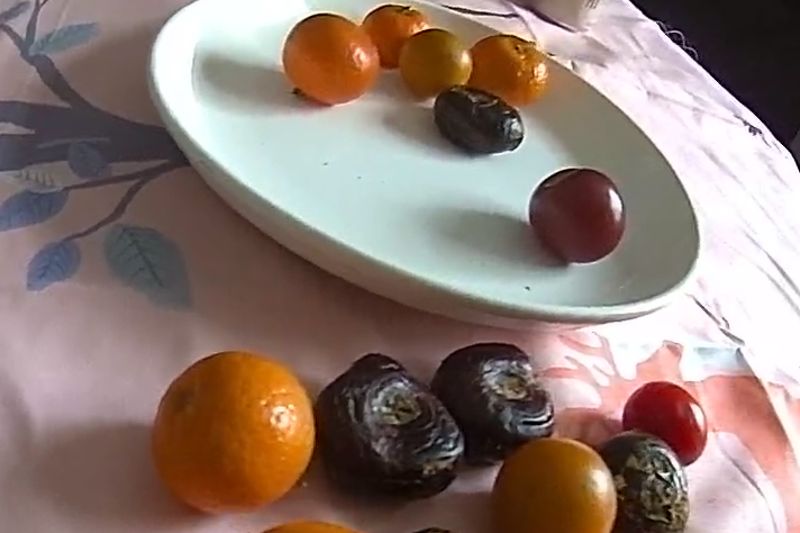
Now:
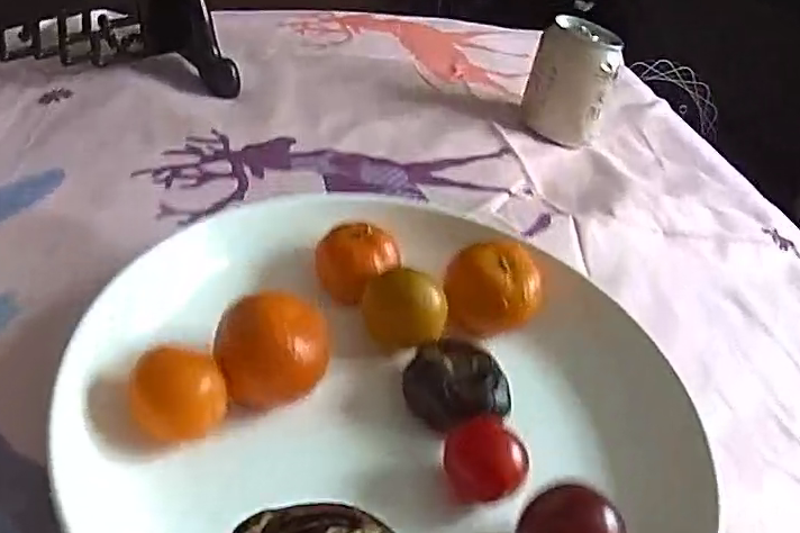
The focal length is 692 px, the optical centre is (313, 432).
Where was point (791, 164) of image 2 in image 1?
hidden
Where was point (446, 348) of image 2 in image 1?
[470, 90]
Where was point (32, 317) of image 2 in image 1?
[113, 35]
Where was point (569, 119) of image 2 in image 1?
[570, 5]
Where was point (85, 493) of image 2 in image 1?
[178, 105]
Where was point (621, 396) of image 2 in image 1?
[612, 162]
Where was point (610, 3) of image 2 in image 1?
out of view
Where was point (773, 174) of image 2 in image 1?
hidden
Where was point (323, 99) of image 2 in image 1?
out of view
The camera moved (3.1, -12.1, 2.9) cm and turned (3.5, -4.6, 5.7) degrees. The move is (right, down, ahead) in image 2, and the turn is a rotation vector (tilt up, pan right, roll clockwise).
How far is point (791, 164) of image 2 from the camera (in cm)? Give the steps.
Match in image 1: hidden, so can't triangulate
Depth ≈ 119.6 cm
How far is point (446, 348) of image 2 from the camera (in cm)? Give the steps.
Match in image 1: (470, 90)
Lens distortion: too large to triangulate
Depth ≈ 27.4 cm
